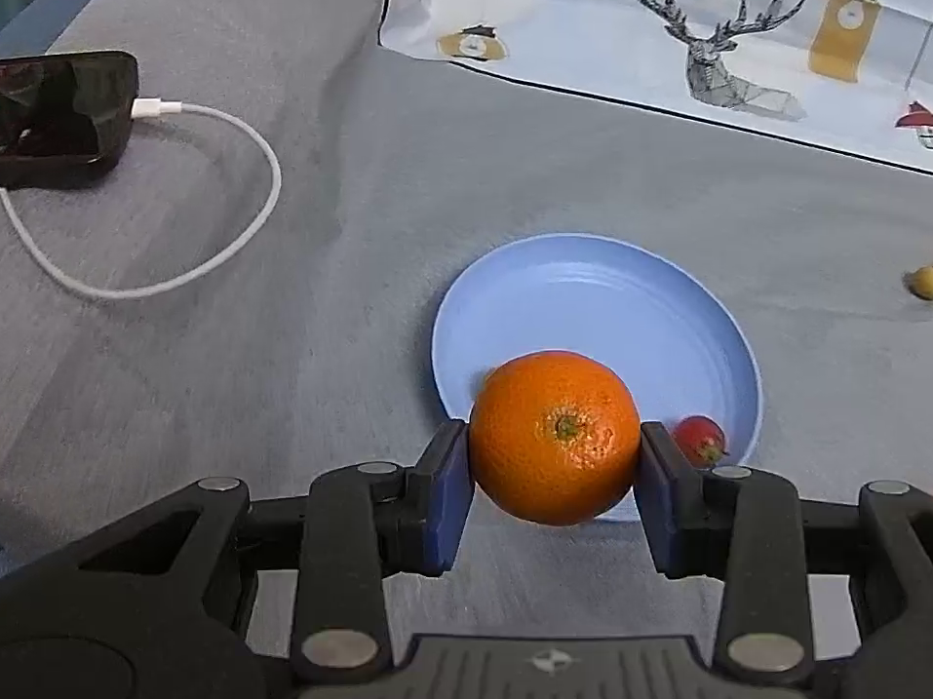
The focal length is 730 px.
**Would it be correct to say the small yellow fruit at 927,282 sits farther from the lens than the orange at 554,422?**
yes

**Suppose a toy car drives from the small yellow fruit at 927,282 straight to the photo's right side. Does it have to cross the middle of the photo?**
no

**To drag the small yellow fruit at 927,282 away from the centre of the photo, which way should it be pulled, left or right?**
right

**Is it correct to say that the orange at 554,422 sits nearer to the camera than the small yellow fruit at 927,282?**
yes

